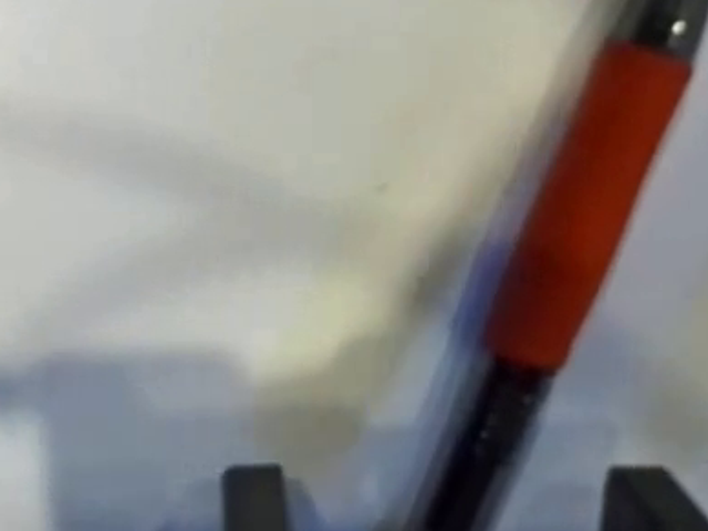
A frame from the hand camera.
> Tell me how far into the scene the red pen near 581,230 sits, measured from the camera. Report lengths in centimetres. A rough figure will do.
Roughly 16 centimetres
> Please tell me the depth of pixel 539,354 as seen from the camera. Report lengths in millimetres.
Roughly 168 millimetres
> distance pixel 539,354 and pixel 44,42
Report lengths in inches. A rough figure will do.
Roughly 3 inches
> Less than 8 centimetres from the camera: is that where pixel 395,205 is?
No
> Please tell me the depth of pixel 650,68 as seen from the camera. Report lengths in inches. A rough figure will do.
Roughly 6 inches
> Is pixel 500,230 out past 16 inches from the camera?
No
